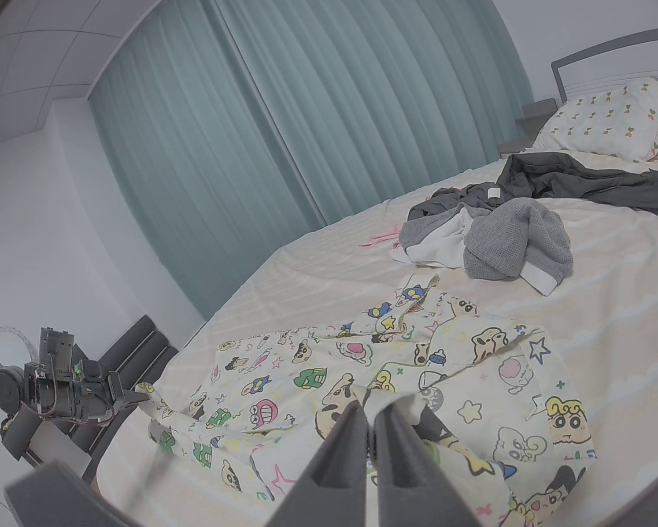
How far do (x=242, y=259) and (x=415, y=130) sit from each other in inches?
63.26

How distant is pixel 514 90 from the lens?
101.0 centimetres

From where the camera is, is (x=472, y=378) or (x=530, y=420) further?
(x=472, y=378)

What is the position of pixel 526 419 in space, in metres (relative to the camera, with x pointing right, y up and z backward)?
(0.155, -0.124, -0.115)

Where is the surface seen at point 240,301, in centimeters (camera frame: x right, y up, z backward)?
(-35.6, -14.7, -88.6)

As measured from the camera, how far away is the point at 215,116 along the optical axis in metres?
1.431

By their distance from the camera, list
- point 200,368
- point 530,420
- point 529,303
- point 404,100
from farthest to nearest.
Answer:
point 404,100 > point 200,368 > point 529,303 > point 530,420

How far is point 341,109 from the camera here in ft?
4.219

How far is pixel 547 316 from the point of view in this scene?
185mm

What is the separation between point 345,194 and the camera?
4.928 ft

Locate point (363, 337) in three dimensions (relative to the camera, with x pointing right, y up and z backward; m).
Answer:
(0.049, -0.107, -0.319)

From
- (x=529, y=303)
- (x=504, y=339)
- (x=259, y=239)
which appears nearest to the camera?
(x=504, y=339)

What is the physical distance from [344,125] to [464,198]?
1.187 m

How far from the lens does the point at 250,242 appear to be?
1808 millimetres

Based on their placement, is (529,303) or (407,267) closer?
(529,303)

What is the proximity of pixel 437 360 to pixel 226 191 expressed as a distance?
71.94 inches

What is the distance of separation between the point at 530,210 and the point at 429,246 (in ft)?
0.636

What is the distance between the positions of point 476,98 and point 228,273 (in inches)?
90.95

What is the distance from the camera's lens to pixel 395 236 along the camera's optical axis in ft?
2.120

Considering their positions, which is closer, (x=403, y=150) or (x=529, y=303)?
(x=529, y=303)

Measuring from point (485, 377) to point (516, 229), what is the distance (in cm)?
19.9

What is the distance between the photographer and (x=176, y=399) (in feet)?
1.480

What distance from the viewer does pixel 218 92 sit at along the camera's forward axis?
4.434 feet
